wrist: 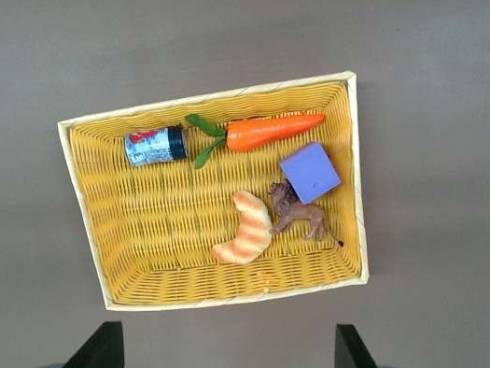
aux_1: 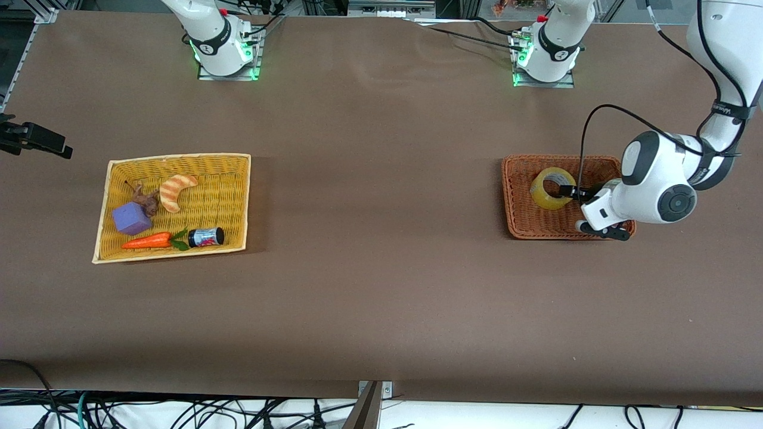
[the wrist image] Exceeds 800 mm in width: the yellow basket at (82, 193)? no
